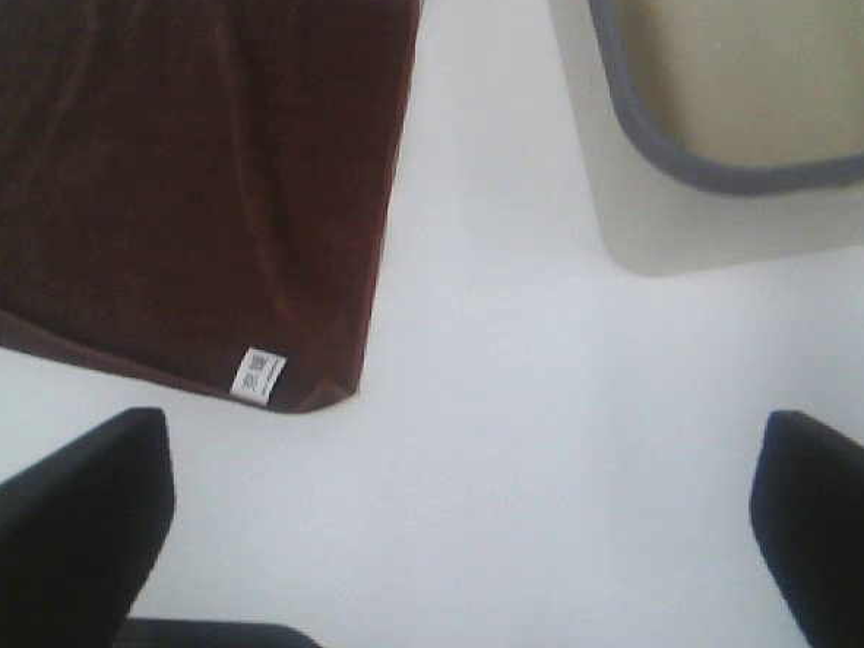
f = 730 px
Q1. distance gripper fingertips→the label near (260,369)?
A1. Approximately 36.8 cm

